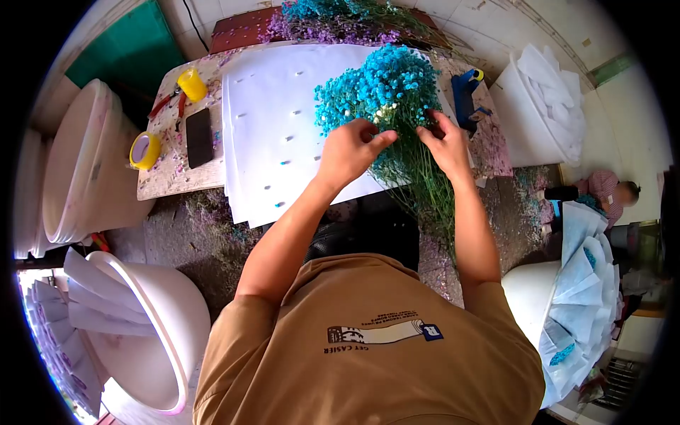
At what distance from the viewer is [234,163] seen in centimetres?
43.3

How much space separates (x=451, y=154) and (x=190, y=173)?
0.58 m

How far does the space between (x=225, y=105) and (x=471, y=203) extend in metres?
0.60

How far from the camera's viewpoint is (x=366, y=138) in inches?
13.96

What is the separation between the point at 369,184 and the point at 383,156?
10.4cm

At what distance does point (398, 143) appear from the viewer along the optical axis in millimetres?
399

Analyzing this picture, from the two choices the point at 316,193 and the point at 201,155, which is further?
the point at 201,155

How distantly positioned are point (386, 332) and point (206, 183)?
1.619 feet

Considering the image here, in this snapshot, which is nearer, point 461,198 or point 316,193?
point 316,193

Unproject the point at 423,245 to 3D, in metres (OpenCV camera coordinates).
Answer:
(0.428, 0.140, 1.171)

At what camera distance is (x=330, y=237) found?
1.485 feet

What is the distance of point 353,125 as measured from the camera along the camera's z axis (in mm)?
302

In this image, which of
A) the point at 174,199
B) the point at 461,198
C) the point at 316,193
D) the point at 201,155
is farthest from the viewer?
the point at 174,199

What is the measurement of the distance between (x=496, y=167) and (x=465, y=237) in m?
0.41

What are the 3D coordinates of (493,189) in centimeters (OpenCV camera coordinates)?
(108.0, -23.3, 134.2)

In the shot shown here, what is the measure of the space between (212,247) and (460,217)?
114.9cm

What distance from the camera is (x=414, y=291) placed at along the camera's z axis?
35.5 centimetres

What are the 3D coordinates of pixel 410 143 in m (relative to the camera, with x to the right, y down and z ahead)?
(0.122, -0.151, 0.392)

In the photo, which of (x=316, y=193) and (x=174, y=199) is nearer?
(x=316, y=193)

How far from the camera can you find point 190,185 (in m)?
0.43

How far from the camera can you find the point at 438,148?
340 mm

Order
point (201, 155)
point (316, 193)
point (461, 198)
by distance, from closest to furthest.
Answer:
point (316, 193) → point (461, 198) → point (201, 155)

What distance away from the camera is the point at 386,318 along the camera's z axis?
266 mm
